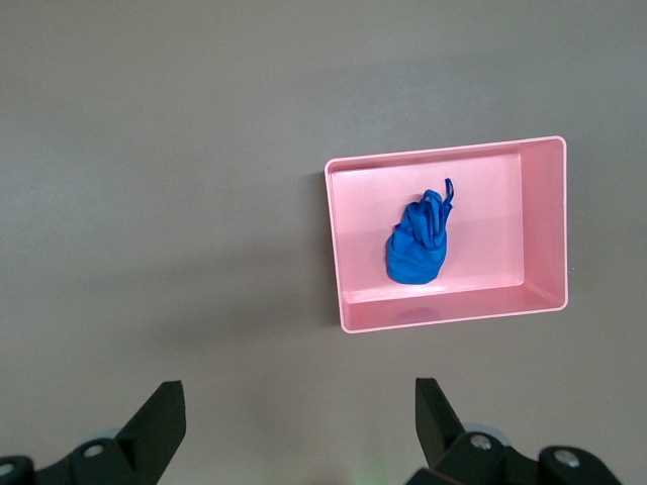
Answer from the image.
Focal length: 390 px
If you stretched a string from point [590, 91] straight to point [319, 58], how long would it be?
A string stretched from point [590, 91] to point [319, 58] would measure 419 millimetres.
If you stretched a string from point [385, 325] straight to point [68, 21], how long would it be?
A string stretched from point [385, 325] to point [68, 21] would measure 644 millimetres.
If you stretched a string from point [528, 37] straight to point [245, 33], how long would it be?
A string stretched from point [528, 37] to point [245, 33] would measure 425 millimetres.
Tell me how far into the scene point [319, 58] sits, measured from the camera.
The depth of point [319, 58] is 584 millimetres.
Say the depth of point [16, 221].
The z-distance from the camera to point [16, 221] is 616 millimetres.
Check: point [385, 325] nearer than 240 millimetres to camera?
No.
